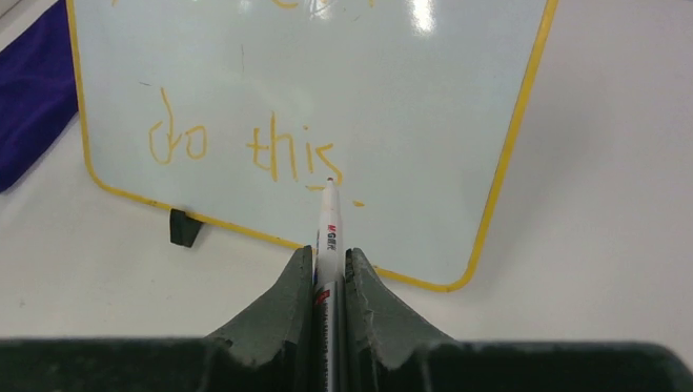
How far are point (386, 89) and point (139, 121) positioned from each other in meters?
0.208

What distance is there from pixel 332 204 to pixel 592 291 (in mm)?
293

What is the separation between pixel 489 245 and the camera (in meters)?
0.393

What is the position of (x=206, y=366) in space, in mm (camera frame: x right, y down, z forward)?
(-11, 13, 35)

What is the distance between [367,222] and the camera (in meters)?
0.342

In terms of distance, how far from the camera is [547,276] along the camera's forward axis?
1.235 ft

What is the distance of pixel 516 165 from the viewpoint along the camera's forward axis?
436mm

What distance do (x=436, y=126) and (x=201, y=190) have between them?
198mm

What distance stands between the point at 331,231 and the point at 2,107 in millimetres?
500

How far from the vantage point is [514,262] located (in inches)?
15.11

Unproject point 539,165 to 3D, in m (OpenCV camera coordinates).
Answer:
(0.183, -0.029, 0.435)

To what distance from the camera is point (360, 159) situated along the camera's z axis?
324 millimetres

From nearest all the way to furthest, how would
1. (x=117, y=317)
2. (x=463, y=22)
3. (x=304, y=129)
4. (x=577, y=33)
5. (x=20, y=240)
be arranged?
(x=463, y=22), (x=304, y=129), (x=117, y=317), (x=20, y=240), (x=577, y=33)

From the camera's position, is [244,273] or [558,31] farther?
[558,31]

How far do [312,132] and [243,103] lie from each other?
0.057 meters

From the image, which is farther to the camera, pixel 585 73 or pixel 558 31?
pixel 558 31

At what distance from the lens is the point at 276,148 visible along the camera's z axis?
0.339 m

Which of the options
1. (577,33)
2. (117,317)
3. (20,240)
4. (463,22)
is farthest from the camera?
(577,33)

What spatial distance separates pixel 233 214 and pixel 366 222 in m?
0.110

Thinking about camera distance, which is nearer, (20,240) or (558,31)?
(20,240)

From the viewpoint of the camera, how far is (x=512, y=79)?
0.276 meters

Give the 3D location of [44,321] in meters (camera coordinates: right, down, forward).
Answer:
(-0.250, 0.104, 0.366)

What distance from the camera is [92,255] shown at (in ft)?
1.299
